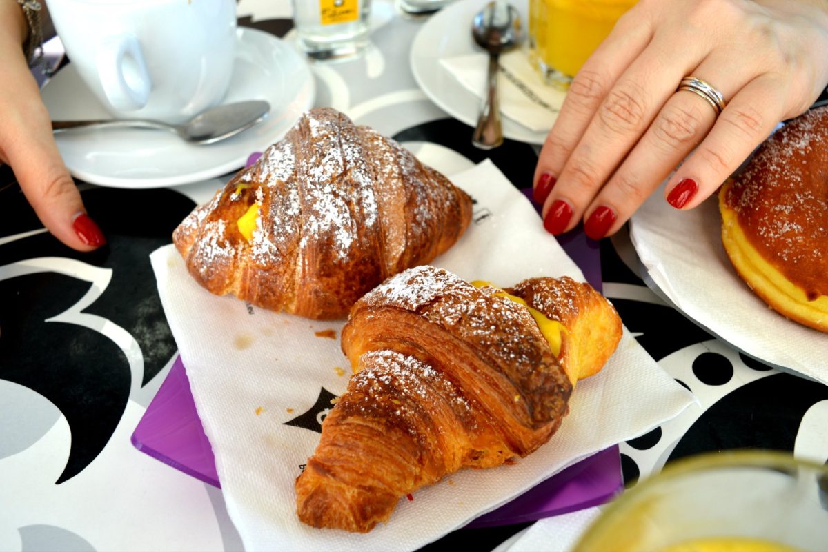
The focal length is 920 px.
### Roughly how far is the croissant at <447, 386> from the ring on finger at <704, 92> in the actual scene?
Approximately 0.186 meters.

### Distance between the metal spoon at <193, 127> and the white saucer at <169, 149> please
roughly 0.017 meters

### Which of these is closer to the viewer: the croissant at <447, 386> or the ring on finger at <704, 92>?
The croissant is nearer the lens.

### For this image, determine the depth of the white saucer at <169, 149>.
About 0.485 meters from the camera.

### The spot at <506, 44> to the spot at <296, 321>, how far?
0.242 meters or so.

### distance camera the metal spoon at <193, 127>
Estimated at 0.489 meters.

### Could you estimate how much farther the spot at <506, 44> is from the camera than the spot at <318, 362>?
About 0.161 meters.

